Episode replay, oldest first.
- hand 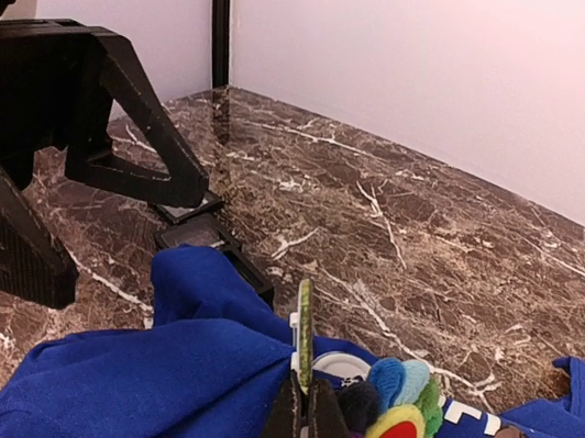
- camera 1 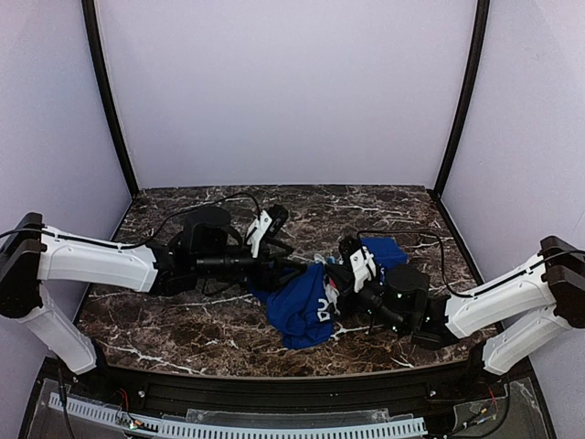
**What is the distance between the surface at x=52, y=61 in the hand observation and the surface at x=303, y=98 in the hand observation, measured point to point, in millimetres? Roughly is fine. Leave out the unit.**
649

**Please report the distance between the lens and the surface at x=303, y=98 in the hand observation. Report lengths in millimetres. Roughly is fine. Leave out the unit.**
730

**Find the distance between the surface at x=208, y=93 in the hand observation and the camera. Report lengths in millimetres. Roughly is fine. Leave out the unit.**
783

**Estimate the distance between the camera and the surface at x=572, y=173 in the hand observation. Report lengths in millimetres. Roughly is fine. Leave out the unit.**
449

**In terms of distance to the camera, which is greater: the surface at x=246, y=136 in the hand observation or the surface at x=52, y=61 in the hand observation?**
surface at x=246, y=136 in the hand observation

